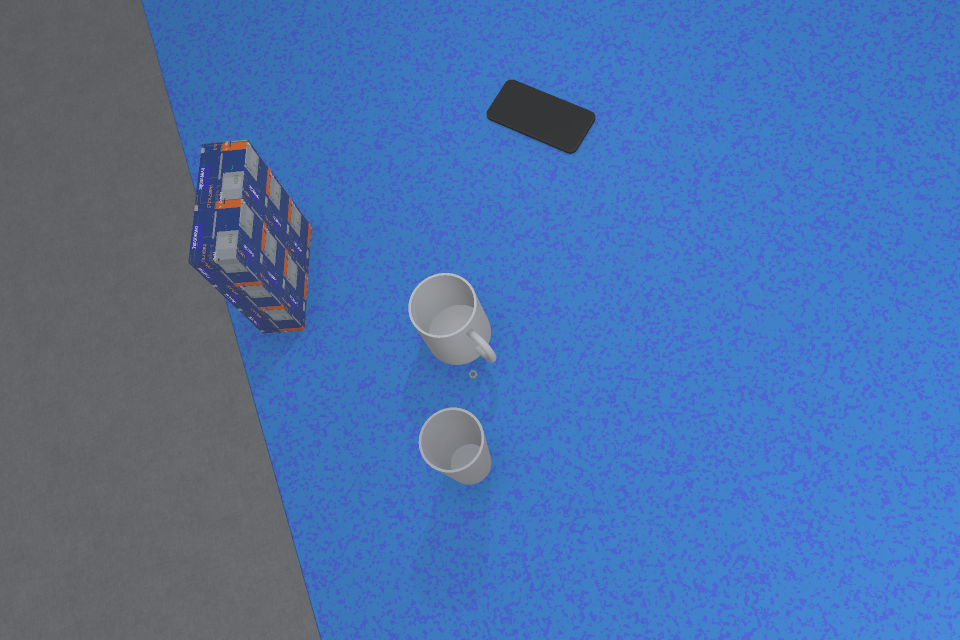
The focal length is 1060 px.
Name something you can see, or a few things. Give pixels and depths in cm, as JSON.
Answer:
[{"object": "box", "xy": [250, 237], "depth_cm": 124.7}, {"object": "cup", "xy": [455, 445], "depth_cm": 130.2}]

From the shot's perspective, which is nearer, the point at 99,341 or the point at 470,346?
the point at 470,346

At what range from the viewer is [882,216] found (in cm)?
132.6

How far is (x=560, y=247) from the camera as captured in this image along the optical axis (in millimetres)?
1391

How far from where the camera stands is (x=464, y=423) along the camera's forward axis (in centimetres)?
124.9

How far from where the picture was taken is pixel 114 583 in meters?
2.302

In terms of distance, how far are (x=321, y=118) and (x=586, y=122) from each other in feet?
1.269

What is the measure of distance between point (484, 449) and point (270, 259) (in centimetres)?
35.8

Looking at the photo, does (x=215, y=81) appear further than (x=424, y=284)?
Yes

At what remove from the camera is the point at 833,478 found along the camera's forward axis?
4.006ft

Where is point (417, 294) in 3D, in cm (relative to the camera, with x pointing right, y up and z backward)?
(-7.7, 3.1, -130.2)

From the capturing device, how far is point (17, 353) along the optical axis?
8.401ft

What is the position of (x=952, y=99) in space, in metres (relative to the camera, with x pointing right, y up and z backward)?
(0.609, 0.284, -1.366)

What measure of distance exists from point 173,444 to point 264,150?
42.58 inches

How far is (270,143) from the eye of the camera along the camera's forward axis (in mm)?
1536

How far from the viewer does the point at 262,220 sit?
1.289m

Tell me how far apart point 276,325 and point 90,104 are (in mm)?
1699

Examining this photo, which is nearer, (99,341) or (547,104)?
(547,104)
